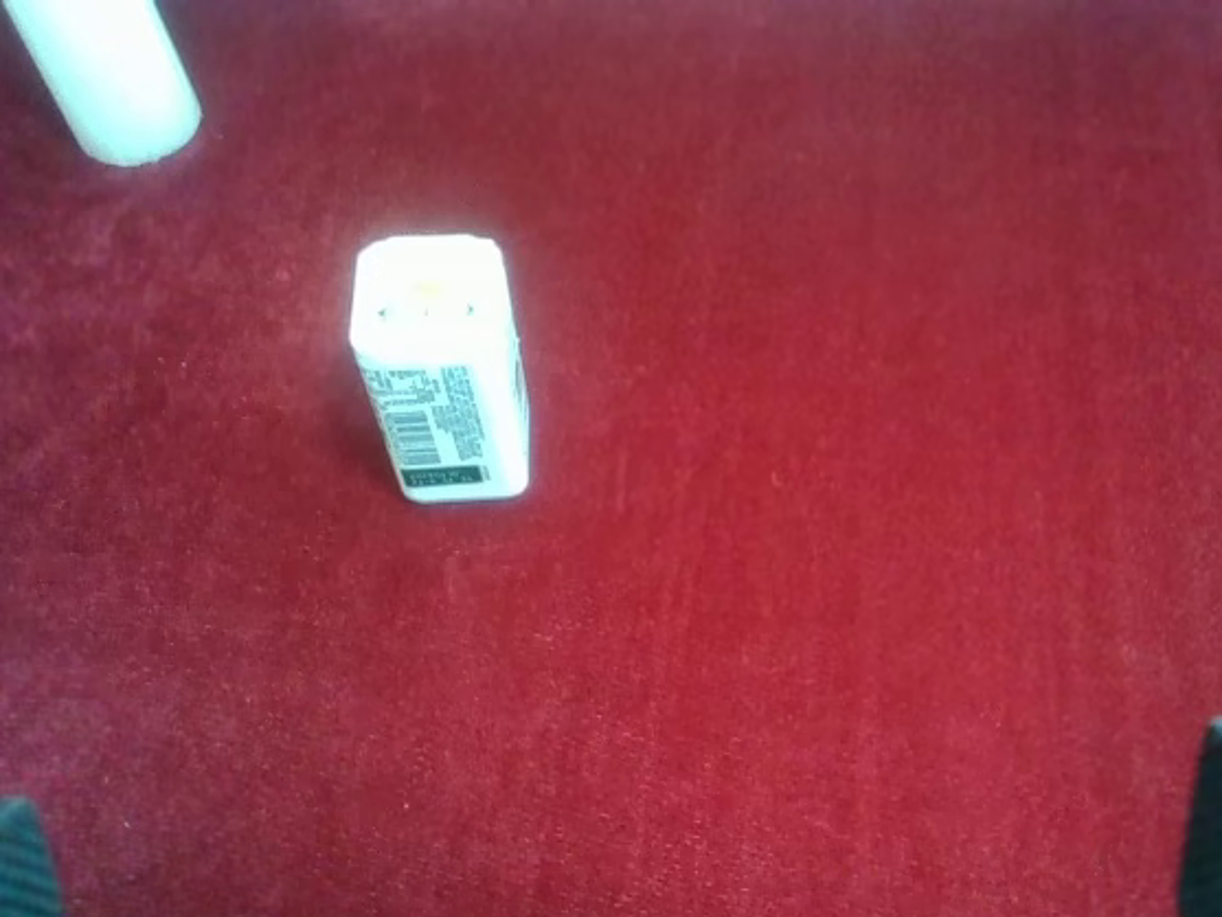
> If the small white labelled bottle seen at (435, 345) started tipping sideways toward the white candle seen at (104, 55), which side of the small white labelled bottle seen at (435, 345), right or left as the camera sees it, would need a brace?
left
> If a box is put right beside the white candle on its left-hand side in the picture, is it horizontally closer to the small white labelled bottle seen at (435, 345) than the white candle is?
no
